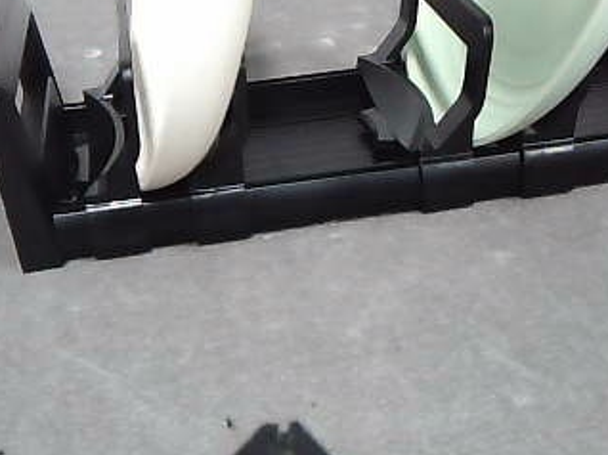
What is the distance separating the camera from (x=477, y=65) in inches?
13.89

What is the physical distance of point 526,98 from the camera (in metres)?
0.349

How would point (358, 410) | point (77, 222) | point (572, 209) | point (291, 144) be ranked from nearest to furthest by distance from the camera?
point (358, 410)
point (77, 222)
point (572, 209)
point (291, 144)

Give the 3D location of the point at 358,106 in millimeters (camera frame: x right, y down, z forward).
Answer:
(28, -62, 448)

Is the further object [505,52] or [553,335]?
[505,52]

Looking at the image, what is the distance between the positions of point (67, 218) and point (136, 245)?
3.0 cm

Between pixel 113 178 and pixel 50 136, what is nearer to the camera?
pixel 113 178

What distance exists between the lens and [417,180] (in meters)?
0.367

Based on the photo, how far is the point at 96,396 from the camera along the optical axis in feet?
0.939

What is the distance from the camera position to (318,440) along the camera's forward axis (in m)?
0.266

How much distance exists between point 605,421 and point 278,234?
0.152 m

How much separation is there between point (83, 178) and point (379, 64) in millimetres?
157

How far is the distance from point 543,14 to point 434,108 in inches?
2.76

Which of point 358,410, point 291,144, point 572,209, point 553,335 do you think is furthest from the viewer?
point 291,144

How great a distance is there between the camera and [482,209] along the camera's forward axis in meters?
0.373

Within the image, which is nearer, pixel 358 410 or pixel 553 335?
pixel 358 410

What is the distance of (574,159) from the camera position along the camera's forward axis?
37.6cm

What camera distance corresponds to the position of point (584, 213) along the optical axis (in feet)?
1.203

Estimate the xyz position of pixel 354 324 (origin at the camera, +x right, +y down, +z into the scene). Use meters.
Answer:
(0.018, 0.035, 0.312)

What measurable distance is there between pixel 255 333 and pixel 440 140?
0.393 feet

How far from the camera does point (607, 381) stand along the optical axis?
28.4 cm

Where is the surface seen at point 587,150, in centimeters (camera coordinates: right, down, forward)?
(12.0, -3.3, 37.6)

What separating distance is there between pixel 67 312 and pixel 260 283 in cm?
7.4
